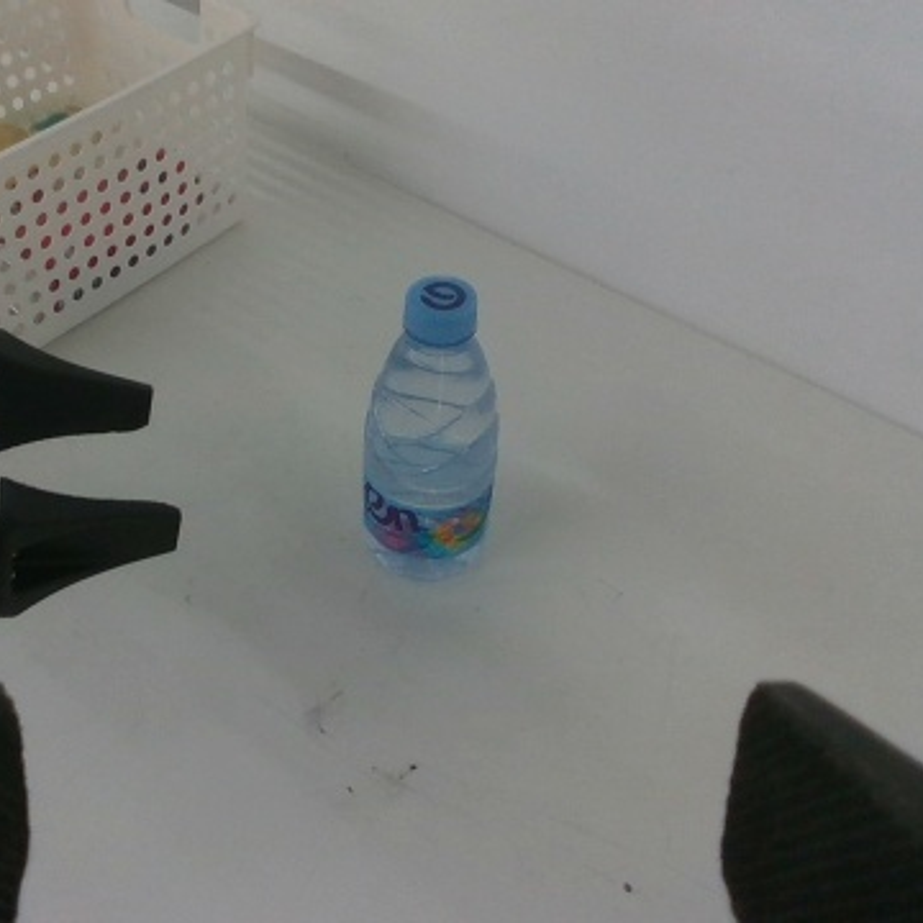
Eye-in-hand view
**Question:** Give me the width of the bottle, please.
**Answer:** I'd put it at 0.06 m.

